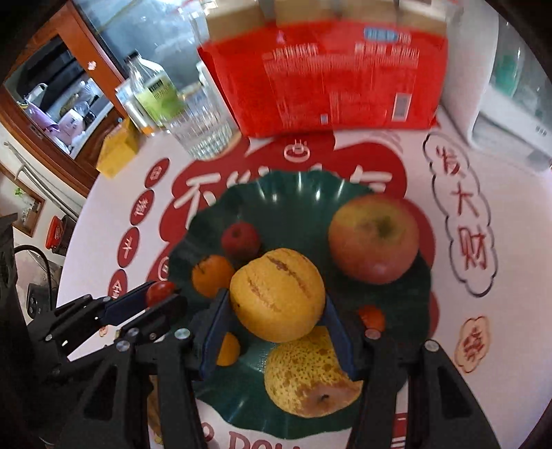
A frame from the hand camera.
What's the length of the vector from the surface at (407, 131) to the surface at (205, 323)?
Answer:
The distance is about 31.4 centimetres.
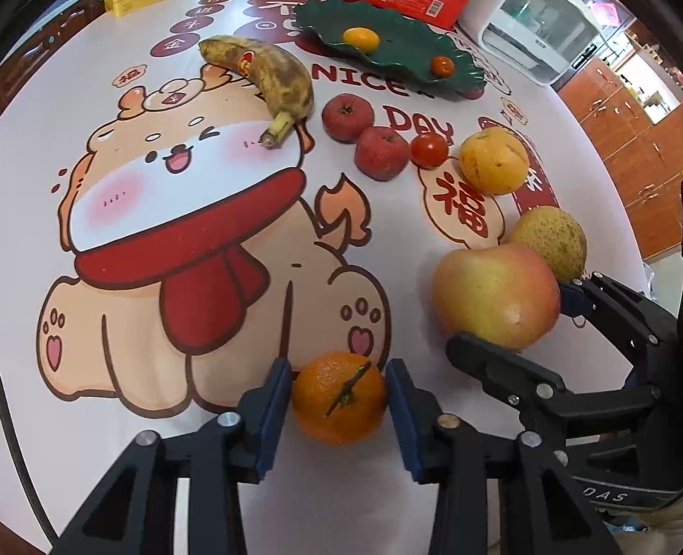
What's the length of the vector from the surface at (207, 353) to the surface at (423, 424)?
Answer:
The distance is about 9.8 centimetres.
